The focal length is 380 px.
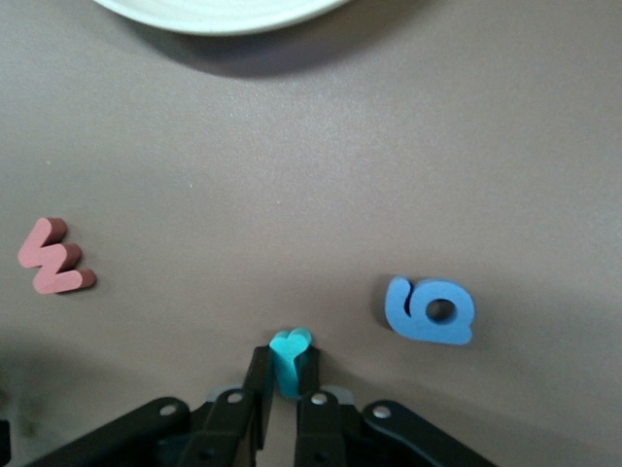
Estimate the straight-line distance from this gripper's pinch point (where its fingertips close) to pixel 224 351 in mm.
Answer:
30

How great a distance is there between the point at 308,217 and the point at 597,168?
0.362ft

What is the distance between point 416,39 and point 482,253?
88 mm

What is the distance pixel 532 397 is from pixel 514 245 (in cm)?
6.0

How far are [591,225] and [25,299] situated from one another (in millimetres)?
250

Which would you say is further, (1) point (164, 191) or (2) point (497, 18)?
(1) point (164, 191)

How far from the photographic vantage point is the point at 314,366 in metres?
0.141

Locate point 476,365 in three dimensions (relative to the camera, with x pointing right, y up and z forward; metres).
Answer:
(0.065, -0.052, 0.148)

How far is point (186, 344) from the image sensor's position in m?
0.168

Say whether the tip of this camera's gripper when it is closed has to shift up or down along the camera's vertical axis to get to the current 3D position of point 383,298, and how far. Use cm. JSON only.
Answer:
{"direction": "up", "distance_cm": 3.4}

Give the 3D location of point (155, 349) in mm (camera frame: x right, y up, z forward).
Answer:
(-72, -52, 171)

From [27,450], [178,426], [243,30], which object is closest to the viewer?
[178,426]

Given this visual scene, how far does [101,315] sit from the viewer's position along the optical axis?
174 millimetres

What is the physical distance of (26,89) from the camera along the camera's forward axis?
17.5cm

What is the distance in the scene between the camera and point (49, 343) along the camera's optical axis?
0.590 feet

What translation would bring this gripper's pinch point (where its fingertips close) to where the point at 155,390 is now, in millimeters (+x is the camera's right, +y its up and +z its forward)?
(-62, -12, 8)

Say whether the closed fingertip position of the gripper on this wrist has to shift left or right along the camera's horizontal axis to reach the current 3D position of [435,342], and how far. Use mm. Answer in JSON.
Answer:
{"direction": "right", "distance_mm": 60}

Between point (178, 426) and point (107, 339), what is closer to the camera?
point (178, 426)

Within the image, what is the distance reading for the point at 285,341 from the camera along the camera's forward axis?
152 mm

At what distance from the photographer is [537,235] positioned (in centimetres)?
14.3

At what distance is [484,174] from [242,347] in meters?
0.123

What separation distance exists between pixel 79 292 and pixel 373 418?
0.147 m

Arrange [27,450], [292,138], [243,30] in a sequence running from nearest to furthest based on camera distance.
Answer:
1. [243,30]
2. [292,138]
3. [27,450]

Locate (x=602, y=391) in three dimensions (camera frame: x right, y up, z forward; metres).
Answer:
(0.110, -0.059, 0.142)

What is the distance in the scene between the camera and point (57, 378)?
7.09 inches

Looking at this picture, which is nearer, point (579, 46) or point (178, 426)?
point (178, 426)

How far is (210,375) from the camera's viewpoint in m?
0.167
